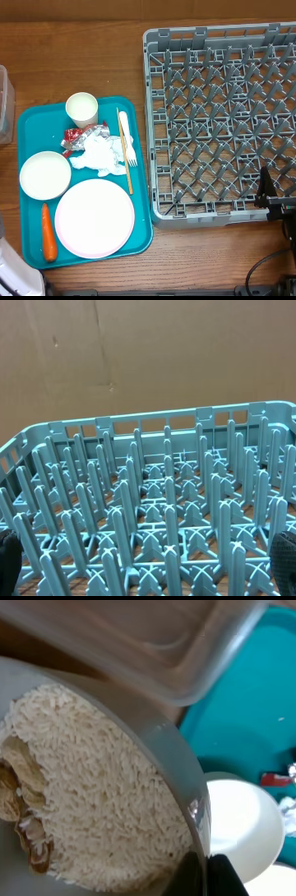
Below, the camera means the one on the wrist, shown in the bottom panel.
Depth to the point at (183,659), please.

0.285 meters.

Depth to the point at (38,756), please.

0.136 meters.

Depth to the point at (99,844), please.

0.136 meters.

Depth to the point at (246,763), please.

0.310 meters.

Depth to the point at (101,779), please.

0.128 meters.

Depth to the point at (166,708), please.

0.297 meters.

